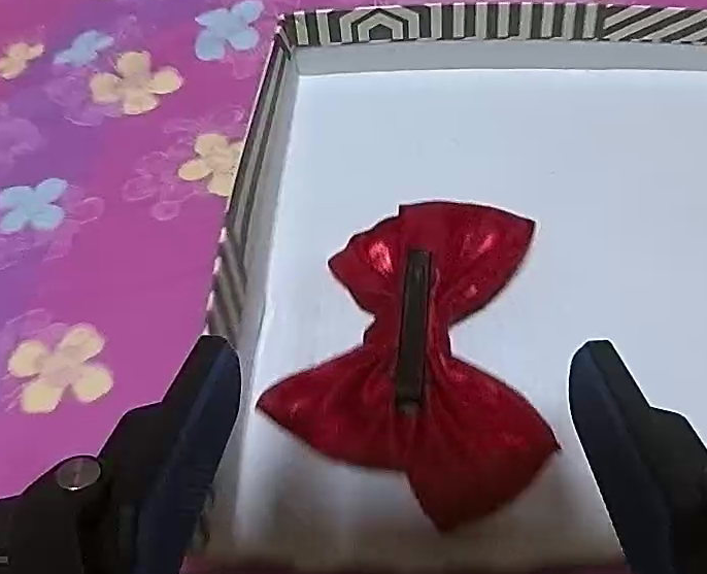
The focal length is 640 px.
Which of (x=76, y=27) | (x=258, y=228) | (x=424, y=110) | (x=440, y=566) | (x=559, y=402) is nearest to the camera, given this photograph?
(x=440, y=566)

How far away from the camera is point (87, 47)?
33.7 centimetres

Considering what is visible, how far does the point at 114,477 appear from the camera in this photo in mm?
82

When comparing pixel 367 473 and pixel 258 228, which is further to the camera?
pixel 258 228

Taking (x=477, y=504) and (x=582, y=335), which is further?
(x=582, y=335)

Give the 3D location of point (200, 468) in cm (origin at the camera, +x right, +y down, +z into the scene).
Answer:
(-2.5, 3.0, 9.9)

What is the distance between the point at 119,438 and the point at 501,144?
20.5cm

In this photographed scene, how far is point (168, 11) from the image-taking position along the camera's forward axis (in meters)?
0.350

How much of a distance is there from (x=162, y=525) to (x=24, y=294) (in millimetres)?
190

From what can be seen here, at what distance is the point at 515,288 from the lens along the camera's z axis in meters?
0.214

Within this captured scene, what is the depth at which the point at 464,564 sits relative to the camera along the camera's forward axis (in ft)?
0.541

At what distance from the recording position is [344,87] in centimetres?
28.2

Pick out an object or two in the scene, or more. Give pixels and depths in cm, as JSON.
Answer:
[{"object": "striped tray", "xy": [574, 24], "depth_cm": 25.8}, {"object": "red bow clip", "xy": [415, 350], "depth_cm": 18.2}]

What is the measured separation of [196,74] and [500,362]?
211mm

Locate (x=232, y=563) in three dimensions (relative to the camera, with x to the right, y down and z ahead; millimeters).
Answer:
(-36, 81, 172)

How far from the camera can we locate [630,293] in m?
0.207

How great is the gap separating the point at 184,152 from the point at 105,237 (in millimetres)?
54

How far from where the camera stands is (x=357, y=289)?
0.695 feet
